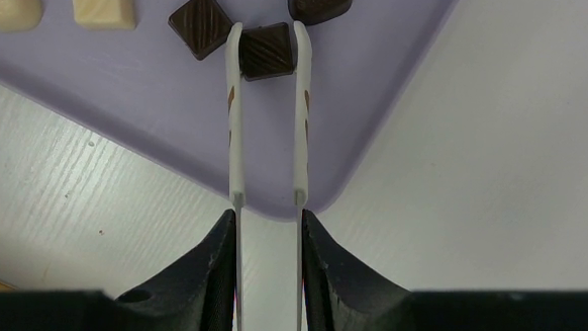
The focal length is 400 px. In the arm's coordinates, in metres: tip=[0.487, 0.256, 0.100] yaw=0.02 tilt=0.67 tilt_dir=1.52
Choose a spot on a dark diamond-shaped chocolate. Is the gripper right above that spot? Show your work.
Dark diamond-shaped chocolate: at (200, 21)
Spot straight below the gripper: (262, 171)
Gap right in the image ≈ -0.030 m
Gap up in the image ≈ 0.082 m
Image right, in the arm's axes = (cos(yaw), sin(yaw)) = (cos(0.02), sin(0.02)) = (1.000, 0.020)
Image up, in the arm's axes = (-sin(yaw), cos(yaw)) = (-0.020, 1.000)
Move = gap right × image right + gap up × image up = -0.030 × (1.000, 0.020) + 0.082 × (-0.020, 1.000) = (-0.032, 0.081) m
New position = tip + move = (0.487, 0.256) + (-0.032, 0.081) = (0.455, 0.337) m
Distance to move = √((-0.032)² + 0.081²) = 0.087 m
Lined up (within 0.02 m)? 0.087 ≥ 0.02, so no
